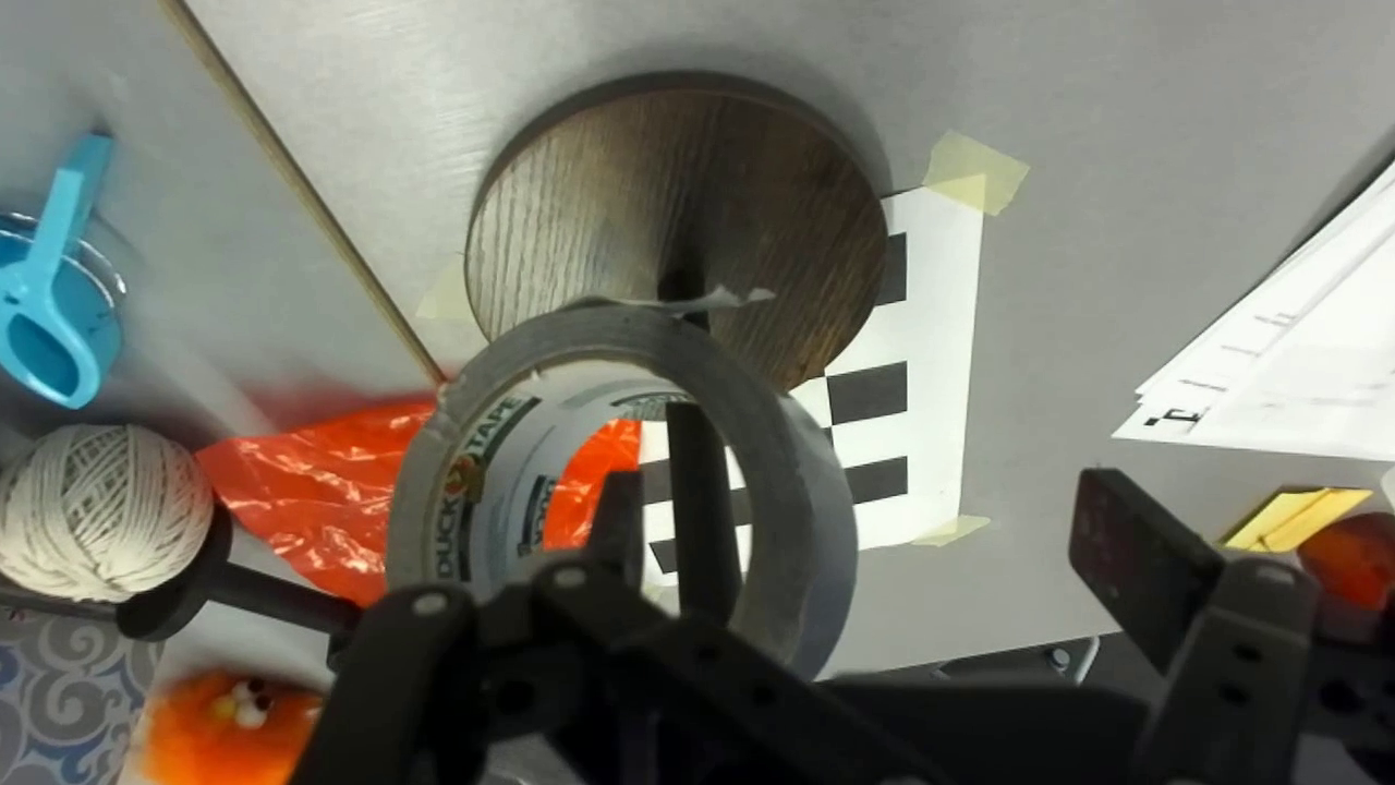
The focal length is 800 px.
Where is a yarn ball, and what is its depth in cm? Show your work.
Position in the image: (105, 512)
Edge pixels: (107, 425), (107, 601)
Size in pixels = 601 - 425 = 176 px
True size: about 7.6 cm
Depth = focal length * true size / size in pixels = 800 * 7.6 / 176 = 34.5 cm
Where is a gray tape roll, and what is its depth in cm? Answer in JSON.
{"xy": [801, 469], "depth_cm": 15.9}
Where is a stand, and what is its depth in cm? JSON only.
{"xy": [590, 195], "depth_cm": 29.0}
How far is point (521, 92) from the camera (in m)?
0.274
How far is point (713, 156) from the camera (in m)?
0.282
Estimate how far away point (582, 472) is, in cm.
41.4
